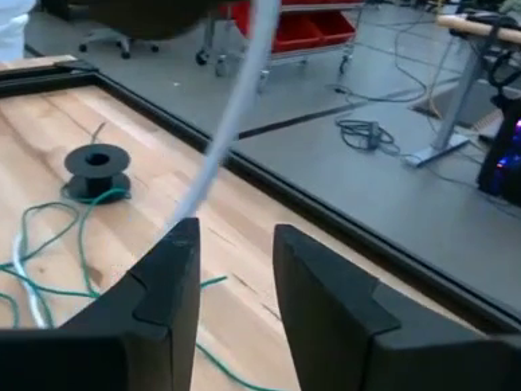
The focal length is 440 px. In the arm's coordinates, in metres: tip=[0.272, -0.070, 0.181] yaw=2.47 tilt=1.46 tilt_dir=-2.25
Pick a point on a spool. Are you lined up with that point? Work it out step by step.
Spool: at (96, 161)
Going straight down, the gripper lands: below the image
Offset right in the image ≈ -0.113 m
Offset up in the image ≈ 0.327 m
Image right, in the arm's axes = (cos(yaw), sin(yaw)) = (cos(2.47), sin(2.47)) = (-0.783, 0.622)
Image up, in the arm's axes = (-sin(yaw), cos(yaw)) = (-0.622, -0.783)
Move = offset right * image right + offset up * image up = -0.113 * (-0.783, 0.622) + 0.327 * (-0.622, -0.783) = (-0.115, -0.326) m
Goal = tip + move = (0.272, -0.070) + (-0.115, -0.326) = (0.157, -0.396) m
Distance to move = sqrt((-0.115)^2 + (-0.326)^2) = 0.346 m
Lined up (within 0.02 m)? 0.346 >= 0.02, so no
